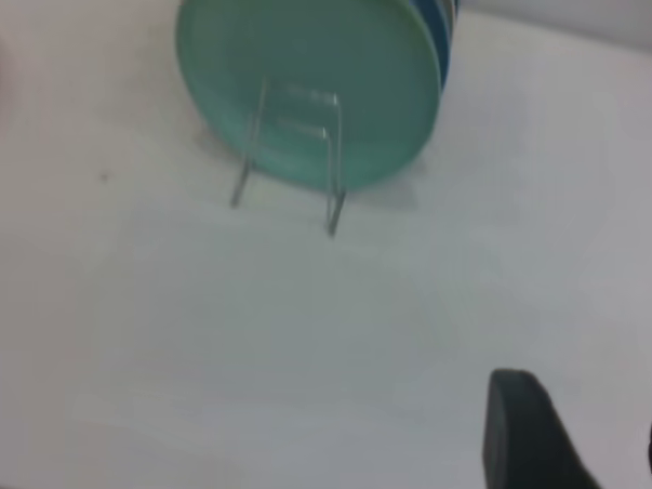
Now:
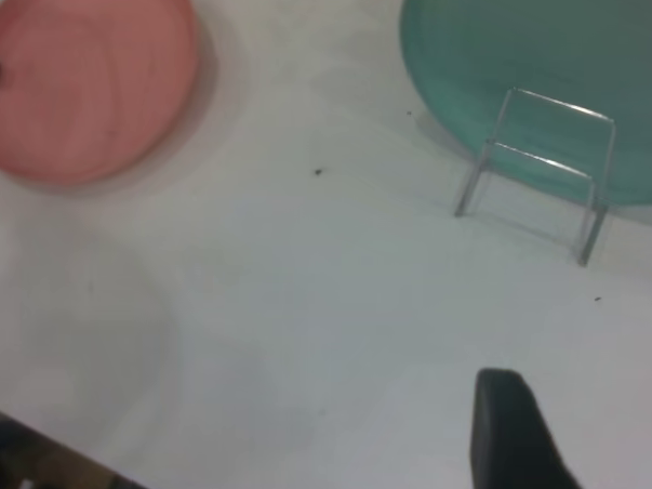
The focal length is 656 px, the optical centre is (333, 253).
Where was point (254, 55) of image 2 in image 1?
[37, 84]
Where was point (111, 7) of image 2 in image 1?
out of view
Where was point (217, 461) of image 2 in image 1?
[13, 421]
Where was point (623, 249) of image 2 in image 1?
[358, 222]
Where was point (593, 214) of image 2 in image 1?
[333, 199]
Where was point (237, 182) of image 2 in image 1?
[23, 183]
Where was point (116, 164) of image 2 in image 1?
out of view
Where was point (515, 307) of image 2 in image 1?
[283, 267]
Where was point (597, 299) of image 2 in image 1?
[343, 257]
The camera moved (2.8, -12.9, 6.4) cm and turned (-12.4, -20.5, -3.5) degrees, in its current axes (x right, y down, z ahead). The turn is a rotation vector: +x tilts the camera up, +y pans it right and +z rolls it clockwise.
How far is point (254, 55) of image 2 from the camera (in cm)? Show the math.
Match in image 1: (37, 84)
Lens distortion: small
Corrected for the turn = (37, 84) rotated by (12.4, 20.5, 3.5) degrees = (292, -68)
Parallax in y = -68 - 55 = -123 px
Pixels from centre = -68 - 253 = -321 px
Depth = (focal length * move down - pixels from centre * move ahead) / parallax = (656 * (-12.9) - (-321) * 6.4) / (-123) = (-8462.4 - (-2054.4)) / (-123) = -6408 / (-123) = 52.1 cm
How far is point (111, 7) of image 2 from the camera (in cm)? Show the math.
Match in image 1: out of view, so can't triangulate
Depth ~ 54.0 cm
